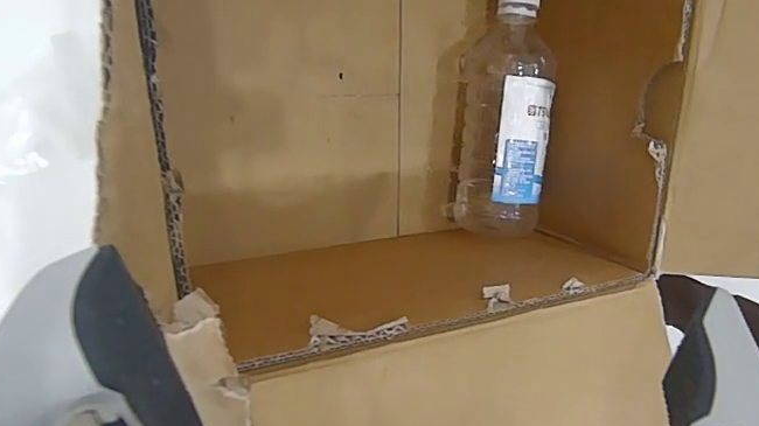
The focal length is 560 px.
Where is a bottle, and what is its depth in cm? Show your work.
Position in the image: (508, 70)
Edges: (463, 108), (550, 111)
Span in pixels = sqrt((550 - 463)^2 + (111 - 108)^2) = 87 px
True span: about 6.3 cm
Depth = focal length * true span / span in pixels = 560 * 6.3 / 87 = 40.6 cm
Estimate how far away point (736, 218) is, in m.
0.375
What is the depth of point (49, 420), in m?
0.084
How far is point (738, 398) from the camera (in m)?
0.097
